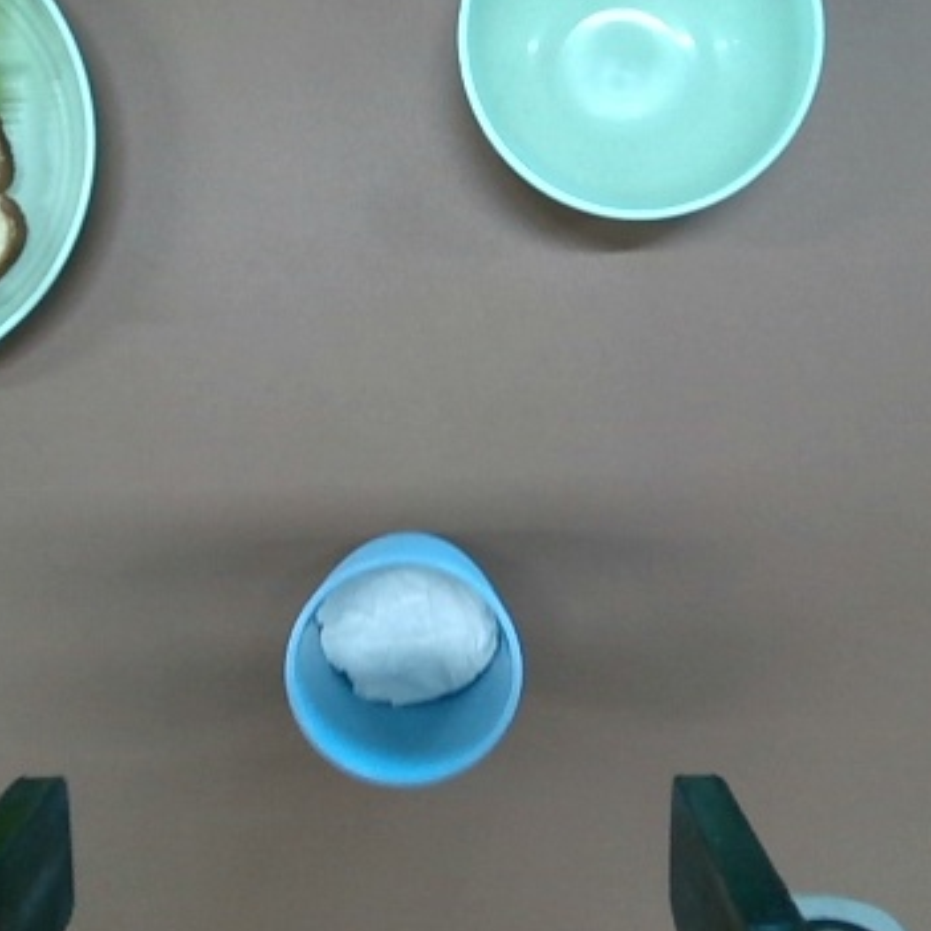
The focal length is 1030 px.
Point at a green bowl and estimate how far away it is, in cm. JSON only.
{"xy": [637, 9], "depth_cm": 41.3}
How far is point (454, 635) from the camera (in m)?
0.40
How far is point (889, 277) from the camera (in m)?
0.44
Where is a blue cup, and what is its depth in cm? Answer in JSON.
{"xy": [404, 746], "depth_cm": 37.2}
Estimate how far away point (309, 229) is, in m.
0.43
